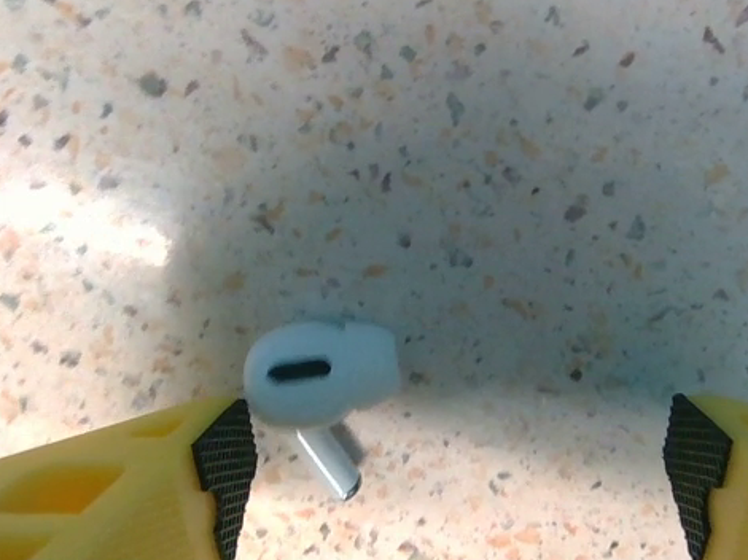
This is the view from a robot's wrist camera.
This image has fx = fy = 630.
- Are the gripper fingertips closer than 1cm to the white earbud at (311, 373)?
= nope
